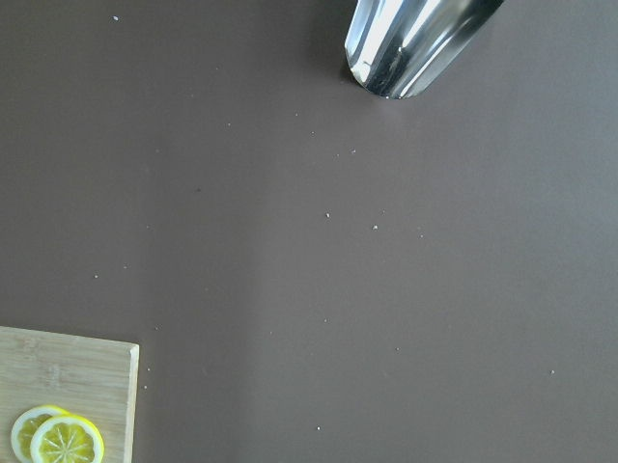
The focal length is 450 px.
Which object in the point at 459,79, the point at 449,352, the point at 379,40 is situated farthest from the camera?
the point at 449,352

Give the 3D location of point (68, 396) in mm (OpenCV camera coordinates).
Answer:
(-203, 140, 374)

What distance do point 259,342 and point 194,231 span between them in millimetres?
107

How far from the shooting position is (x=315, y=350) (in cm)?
37.3

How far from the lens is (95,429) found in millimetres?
374

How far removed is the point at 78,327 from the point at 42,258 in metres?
0.064

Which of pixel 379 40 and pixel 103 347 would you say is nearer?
pixel 379 40

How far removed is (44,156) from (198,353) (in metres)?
0.203

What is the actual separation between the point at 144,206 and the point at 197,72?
115 millimetres

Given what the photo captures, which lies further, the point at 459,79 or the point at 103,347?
the point at 103,347

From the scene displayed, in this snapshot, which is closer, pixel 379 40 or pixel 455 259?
pixel 379 40

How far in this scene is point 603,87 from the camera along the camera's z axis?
0.347 metres

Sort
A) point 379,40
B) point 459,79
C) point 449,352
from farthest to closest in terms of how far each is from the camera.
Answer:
point 449,352 > point 459,79 > point 379,40

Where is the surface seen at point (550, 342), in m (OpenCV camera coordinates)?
(0.199, 0.093, 0.369)

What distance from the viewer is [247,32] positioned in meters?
0.347

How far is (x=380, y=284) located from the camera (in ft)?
1.201

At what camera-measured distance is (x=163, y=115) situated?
1.164 feet

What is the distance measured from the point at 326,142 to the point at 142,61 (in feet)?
0.519

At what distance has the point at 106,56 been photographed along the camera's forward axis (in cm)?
35.1

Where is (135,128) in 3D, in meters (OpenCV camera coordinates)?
(-0.139, -0.081, 0.356)

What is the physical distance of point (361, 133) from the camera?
354 millimetres

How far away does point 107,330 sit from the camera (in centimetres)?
37.5

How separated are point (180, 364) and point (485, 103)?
0.327 meters
